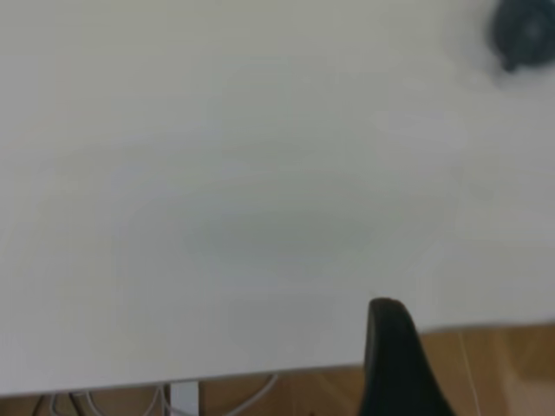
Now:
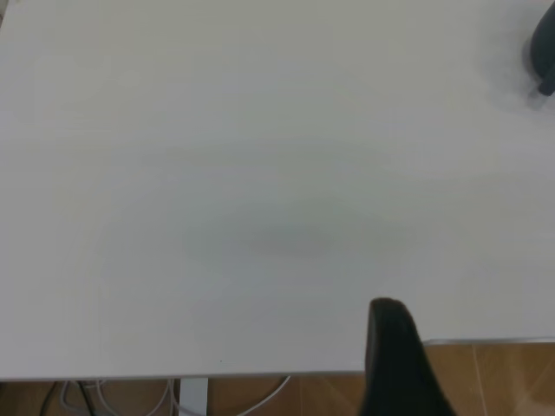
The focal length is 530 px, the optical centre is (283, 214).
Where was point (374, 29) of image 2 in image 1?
[338, 17]
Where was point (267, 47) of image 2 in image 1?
[232, 41]
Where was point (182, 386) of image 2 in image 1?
[172, 389]
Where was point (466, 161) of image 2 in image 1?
[437, 145]
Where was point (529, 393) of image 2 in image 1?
[516, 370]
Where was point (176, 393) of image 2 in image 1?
[167, 396]
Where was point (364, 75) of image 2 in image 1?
[331, 65]
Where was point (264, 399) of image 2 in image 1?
[256, 395]
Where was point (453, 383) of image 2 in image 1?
[441, 366]
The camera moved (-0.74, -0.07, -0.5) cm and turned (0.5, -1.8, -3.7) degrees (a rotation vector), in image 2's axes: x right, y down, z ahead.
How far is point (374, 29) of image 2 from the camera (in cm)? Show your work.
In image 1: (338, 17)
Lens distortion: small
With the camera's turn undone = (338, 17) rotated by (-0.5, 1.8, 3.7) degrees = (367, 26)
Shift in x = 367 − 374 = -7 px, too small to triangulate
Depth ≈ 56.6 cm
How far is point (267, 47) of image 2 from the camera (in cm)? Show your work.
In image 1: (232, 41)
Lens distortion: small
With the camera's turn undone = (232, 41) rotated by (-0.5, 1.8, 3.7) degrees = (260, 44)
Shift in x = 260 − 267 = -7 px, too small to triangulate
Depth ≈ 55.6 cm
